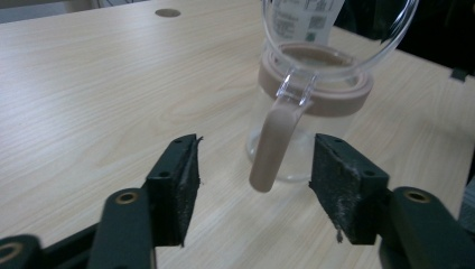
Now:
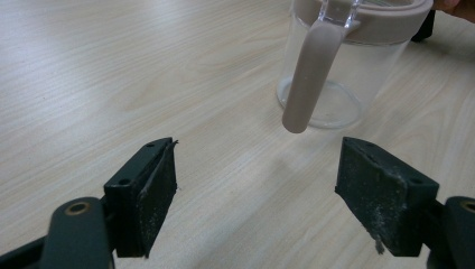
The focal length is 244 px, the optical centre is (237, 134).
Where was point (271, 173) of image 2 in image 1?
[240, 230]
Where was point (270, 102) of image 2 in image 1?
[240, 154]
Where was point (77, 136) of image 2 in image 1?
[46, 196]
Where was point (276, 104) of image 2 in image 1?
[245, 157]
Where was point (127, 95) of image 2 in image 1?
[100, 149]
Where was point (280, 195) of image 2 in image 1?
[248, 254]
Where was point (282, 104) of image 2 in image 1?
[251, 157]
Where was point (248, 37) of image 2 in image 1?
[221, 85]
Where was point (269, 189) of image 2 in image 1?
[238, 248]
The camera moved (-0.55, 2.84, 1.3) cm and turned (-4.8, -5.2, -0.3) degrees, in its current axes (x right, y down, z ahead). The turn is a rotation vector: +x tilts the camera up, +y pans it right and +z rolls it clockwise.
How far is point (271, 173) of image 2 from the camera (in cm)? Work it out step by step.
Match in image 1: (240, 230)
Lens distortion: small
Corrected for the turn = (240, 230) rotated by (4.8, 5.2, 0.3) degrees = (261, 208)
Disparity in y = 208 - 173 = 35 px
Pixels from centre = 208 - 134 = 74 px
Depth = (focal length · move down - pixels from centre · move ahead) / disparity = (244 · 2.84 - 74 · 1.3) / 35 = (692.96 - 96.2) / 35 = 596.76 / 35 = 17.1 cm
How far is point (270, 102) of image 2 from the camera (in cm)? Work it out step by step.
Match in image 1: (240, 154)
Lens distortion: small
Corrected for the turn = (240, 154) rotated by (4.8, 5.2, 0.3) degrees = (262, 134)
Disparity in y = 134 - 102 = 32 px
Pixels from centre = 134 - 134 = 0 px
Depth = (focal length · move down - pixels from centre · move ahead) / disparity = (244 · 2.84 - 0 · 1.3) / 32 = (692.96 - 0) / 32 = 692.96 / 32 = 21.7 cm
